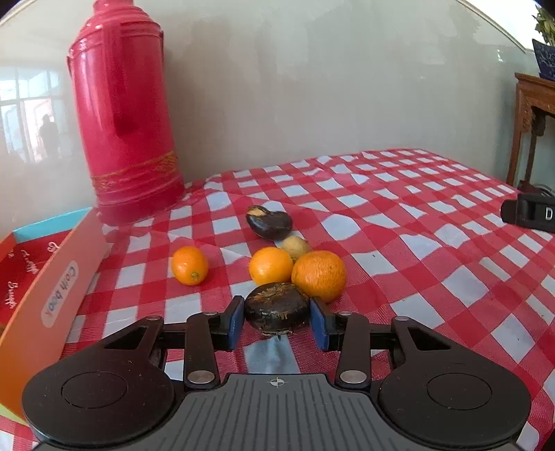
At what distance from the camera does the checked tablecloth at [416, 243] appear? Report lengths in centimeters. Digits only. 22.1
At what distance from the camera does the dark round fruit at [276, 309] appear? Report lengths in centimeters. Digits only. 13.3
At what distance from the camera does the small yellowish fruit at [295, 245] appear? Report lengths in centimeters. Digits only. 20.8
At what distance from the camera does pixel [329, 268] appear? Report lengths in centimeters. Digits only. 16.6
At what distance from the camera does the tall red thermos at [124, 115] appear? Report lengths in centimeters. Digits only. 25.3
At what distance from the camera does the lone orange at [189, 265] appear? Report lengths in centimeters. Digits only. 19.7
